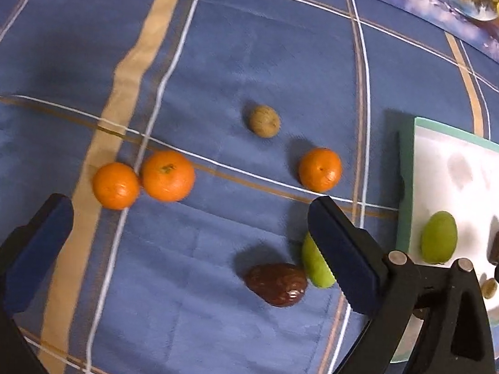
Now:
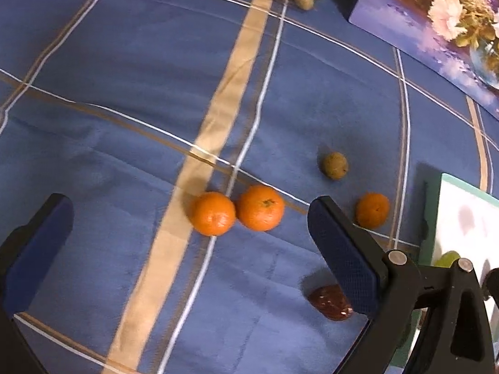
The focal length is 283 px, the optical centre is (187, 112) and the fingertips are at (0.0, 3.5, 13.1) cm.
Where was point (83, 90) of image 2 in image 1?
[8, 85]
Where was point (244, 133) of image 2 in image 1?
[152, 99]
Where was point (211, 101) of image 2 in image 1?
[118, 73]
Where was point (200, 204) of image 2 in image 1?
[98, 175]
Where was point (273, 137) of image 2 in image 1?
[186, 99]
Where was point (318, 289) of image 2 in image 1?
[255, 267]
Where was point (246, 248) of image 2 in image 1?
[161, 222]
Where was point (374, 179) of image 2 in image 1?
[322, 133]
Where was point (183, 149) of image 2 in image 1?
[92, 124]
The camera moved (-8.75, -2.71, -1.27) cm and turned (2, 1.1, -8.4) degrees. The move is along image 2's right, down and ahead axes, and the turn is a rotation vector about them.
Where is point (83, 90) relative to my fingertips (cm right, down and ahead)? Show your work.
In image 1: (8, 85)
Lens distortion: too large to triangulate
Estimated depth ≈ 27.5 cm
Right of the camera ≈ -10.6 cm
Down from the camera ≈ -2.2 cm
From the fingertips = (right, down, depth) − fingertips = (-10.6, -2.2, 27.5) − (0.0, 3.5, 13.1) = (-10.6, -5.7, 14.4) cm
Would the fingertips close on that exact spot? no
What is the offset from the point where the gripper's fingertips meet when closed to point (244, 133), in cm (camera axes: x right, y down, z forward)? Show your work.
In image 1: (152, 99)
Lens distortion: small
With the camera's turn undone = (152, 99) rotated by (-2, -1.1, 8.4) degrees = (148, 103)
Disparity in x = 148 − 244 = -96 px
Pixels from centre = 148 − 187 = -39 px
Depth = (focal length × move right − pixels from centre × move ahead) ÷ disparity = (283 × (-8.75) − (-39) × (-1.27)) ÷ (-96) = (-2476.25 − 49.53) ÷ (-96) = -2525.78 ÷ (-96) = 26.3 cm
Right of the camera = (x − centre x) × depth ÷ focal length = (244 − 187) × 26.3 ÷ 283 = 5.3 cm
Down from the camera = (y − centre y) × depth ÷ focal length = (133 − 112) × 26.3 ÷ 283 = 2.0 cm
From the fingertips = (right, down, depth) − fingertips = (5.3, 2.0, 26.3) − (0.0, 3.5, 13.1) = (5.3, -1.5, 13.2) cm
Would the fingertips close on that exact spot? no
